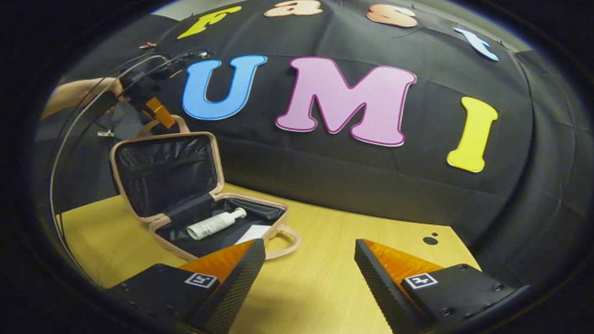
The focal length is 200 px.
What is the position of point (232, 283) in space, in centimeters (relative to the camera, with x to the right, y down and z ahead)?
(-3.6, 6.8, 7.7)

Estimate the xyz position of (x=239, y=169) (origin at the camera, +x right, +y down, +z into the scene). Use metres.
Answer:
(-0.214, 0.012, 0.685)

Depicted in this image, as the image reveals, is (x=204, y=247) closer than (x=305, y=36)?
Yes

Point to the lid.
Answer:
(167,171)

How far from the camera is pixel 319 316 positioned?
0.772ft

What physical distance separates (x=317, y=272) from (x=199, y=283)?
14.28 inches

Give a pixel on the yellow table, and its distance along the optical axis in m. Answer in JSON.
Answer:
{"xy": [310, 293], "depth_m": 0.291}

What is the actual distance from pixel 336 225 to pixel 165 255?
19.49 inches

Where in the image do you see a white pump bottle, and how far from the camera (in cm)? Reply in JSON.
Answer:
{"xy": [216, 224], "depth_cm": 42.4}

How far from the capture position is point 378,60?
1.468 ft

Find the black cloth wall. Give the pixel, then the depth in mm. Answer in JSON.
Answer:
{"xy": [345, 174], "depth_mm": 585}

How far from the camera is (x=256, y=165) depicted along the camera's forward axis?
0.653 meters

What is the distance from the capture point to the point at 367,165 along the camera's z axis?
0.553m

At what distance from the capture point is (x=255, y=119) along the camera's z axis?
1.916ft

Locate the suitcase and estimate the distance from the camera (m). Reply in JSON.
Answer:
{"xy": [190, 192], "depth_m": 0.465}

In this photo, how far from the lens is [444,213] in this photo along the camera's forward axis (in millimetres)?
535

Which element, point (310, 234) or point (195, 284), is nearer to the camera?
point (195, 284)

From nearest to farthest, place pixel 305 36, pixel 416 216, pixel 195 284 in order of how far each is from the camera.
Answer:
1. pixel 195 284
2. pixel 305 36
3. pixel 416 216

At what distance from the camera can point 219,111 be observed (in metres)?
0.593

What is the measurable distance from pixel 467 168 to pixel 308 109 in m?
0.586

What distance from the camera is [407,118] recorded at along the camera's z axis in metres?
0.473

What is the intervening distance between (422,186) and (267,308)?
0.592 meters
